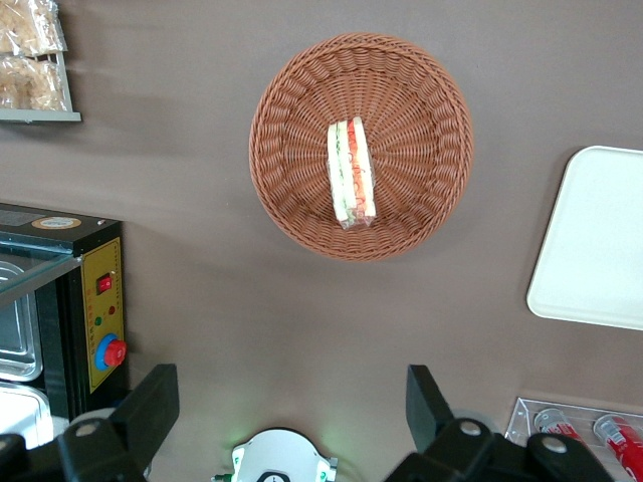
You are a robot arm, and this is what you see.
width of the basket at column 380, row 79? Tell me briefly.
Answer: I'd say 11.5 in.
